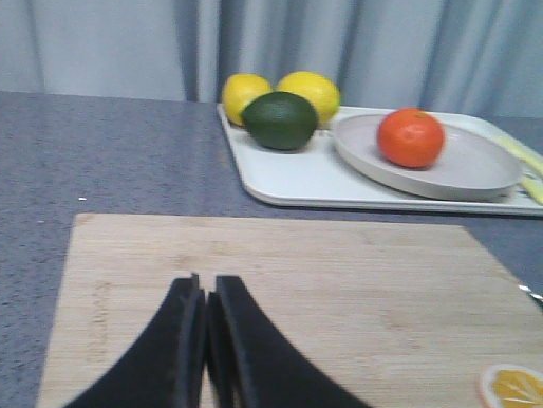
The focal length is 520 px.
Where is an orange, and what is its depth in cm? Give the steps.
Position in the image: (410, 134)
Endpoints: (410, 108), (410, 167)
Apparent size = 167 - 108 = 59 px
True size ≈ 6.6 cm
Depth = focal length × true size / apparent size = 520 × 6.6 / 59 = 58.2 cm
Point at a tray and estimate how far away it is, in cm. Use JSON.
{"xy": [312, 177], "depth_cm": 53.9}
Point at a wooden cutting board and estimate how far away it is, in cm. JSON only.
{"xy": [400, 309], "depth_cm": 34.6}
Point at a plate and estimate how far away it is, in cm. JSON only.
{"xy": [473, 170], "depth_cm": 59.8}
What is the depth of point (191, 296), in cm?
11.0
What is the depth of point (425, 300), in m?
0.356
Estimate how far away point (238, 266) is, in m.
0.368
